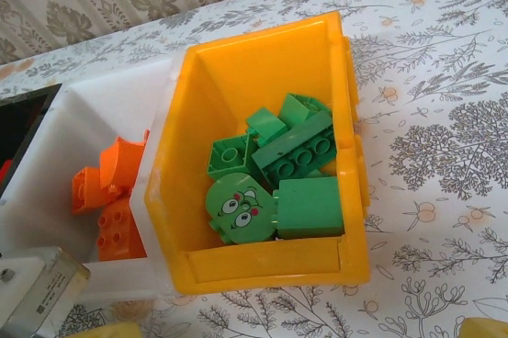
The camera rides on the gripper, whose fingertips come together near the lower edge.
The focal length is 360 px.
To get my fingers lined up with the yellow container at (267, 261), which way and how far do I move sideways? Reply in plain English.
1.7cm to the left, more or less.
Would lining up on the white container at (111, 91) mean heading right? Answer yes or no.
no
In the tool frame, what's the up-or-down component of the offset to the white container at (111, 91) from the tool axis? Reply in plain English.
I'd say 2.9cm up.
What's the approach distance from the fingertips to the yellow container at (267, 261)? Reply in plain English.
Roughly 10.1cm.
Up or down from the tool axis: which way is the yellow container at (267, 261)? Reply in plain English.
Shift down.
